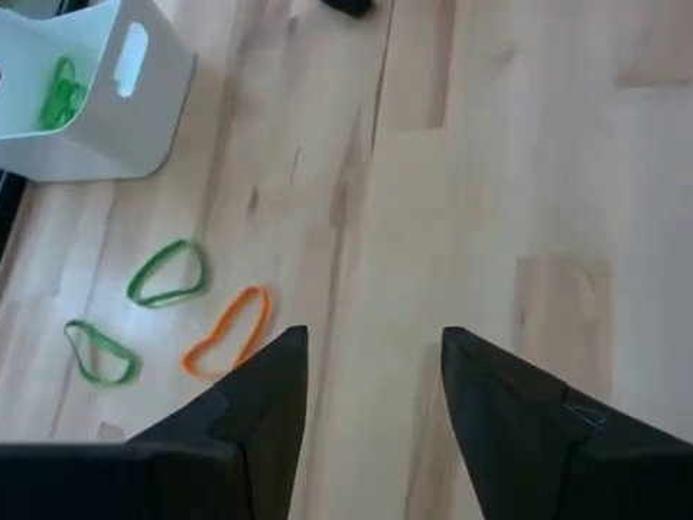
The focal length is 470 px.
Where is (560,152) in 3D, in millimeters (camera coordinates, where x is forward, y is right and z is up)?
(249, 113, 57)

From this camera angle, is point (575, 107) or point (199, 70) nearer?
point (575, 107)

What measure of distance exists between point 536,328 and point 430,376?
0.057 meters

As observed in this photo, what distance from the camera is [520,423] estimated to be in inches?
2.76

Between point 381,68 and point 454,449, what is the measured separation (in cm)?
23.7

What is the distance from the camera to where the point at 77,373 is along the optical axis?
1.115 feet

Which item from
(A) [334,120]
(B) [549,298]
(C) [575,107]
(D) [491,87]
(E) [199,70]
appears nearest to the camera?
(B) [549,298]

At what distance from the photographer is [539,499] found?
66 mm

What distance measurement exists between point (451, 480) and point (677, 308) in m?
0.128

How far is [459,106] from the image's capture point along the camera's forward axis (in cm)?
28.1

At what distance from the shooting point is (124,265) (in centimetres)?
35.4

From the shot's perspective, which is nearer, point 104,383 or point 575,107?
point 575,107

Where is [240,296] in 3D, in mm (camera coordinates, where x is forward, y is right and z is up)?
(300, -69, -24)

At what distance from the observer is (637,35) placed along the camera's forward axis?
9.88 inches

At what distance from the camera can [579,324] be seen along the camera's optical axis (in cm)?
22.1

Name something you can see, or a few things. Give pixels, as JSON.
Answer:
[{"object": "orange band", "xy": [223, 327]}]

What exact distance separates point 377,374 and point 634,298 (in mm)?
128

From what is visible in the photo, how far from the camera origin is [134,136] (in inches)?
13.33
